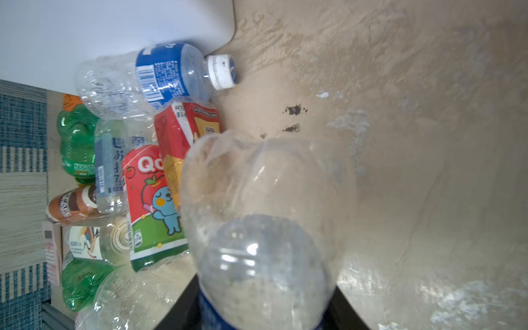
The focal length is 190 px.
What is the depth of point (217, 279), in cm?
7.1
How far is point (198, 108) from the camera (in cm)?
18.1
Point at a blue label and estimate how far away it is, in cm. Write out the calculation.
Location: (158, 62)
Edges: (136, 77), (181, 75)
Size in pixels = √((181 - 136)² + (77 - 75)²) = 45 px
Actual size ≈ 4.4 cm
Depth = focal length · actual size / size in pixels = 190 · 4.4 / 45 = 18.6 cm
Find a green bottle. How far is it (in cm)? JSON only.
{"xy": [77, 120], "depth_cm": 26.7}
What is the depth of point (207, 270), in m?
0.074
